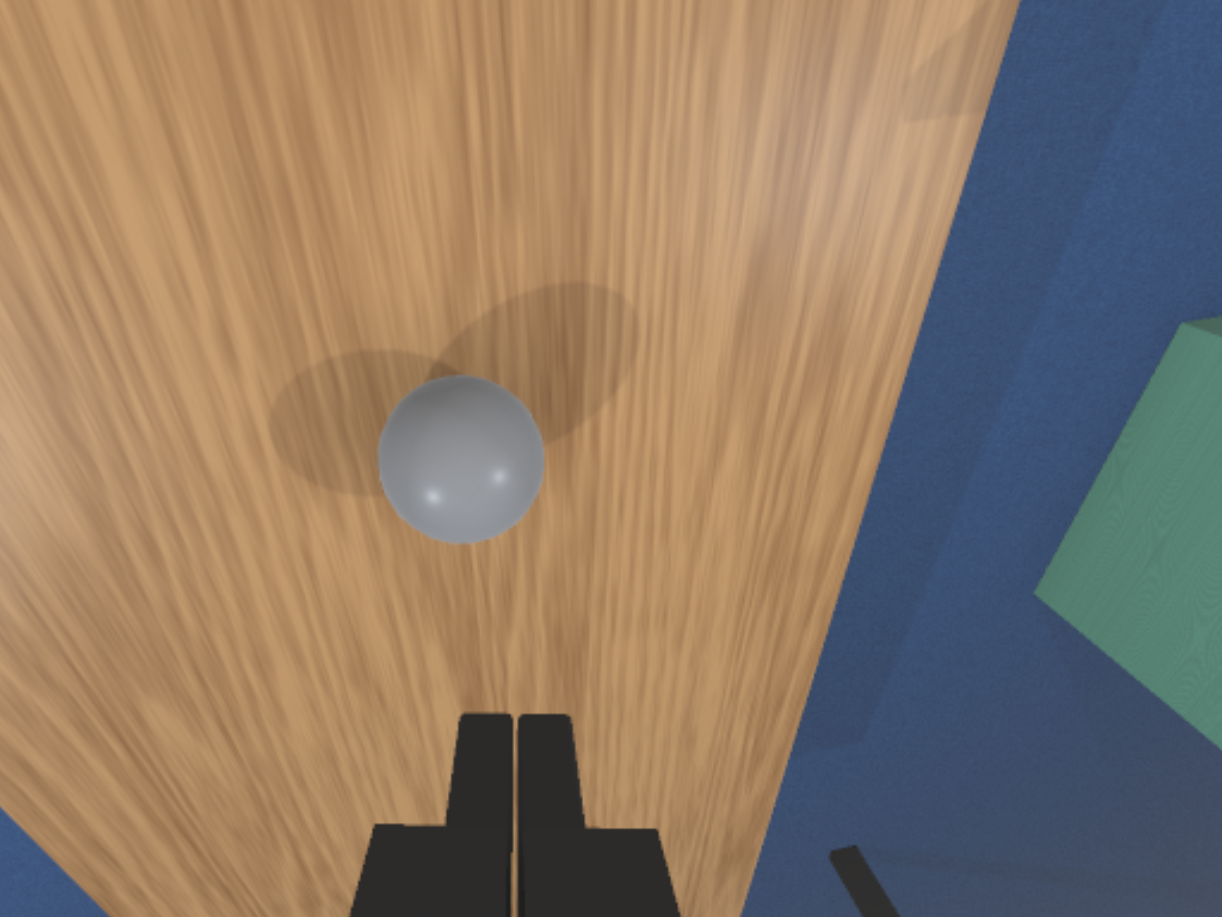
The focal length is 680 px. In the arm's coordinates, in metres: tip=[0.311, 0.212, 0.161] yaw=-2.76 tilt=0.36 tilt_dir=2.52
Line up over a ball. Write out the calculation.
Ball: at (461, 459)
Spot straight below the gripper: (455, 485)
Gap right in the picture ≈ 0.003 m
Gap up in the picture ≈ 0.008 m
Picture right, in the arm's axes = (cos(yaw), sin(yaw)) = (cos(-2.76), sin(-2.76)) = (-0.928, -0.372)
Picture up, in the arm's axes = (-sin(yaw), cos(yaw)) = (0.372, -0.928)
Move = gap right × picture right + gap up × picture up = 0.003 × (-0.928, -0.372) + 0.008 × (0.372, -0.928) = (0.000, -0.009) m
Goal = tip + move = (0.311, 0.212) + (0.000, -0.009) = (0.311, 0.203) m
Length of the move = √(0.000² + (-0.009)²) = 0.009 m
Already lined up (within 0.02 m)? 0.009 < 0.02, so yes
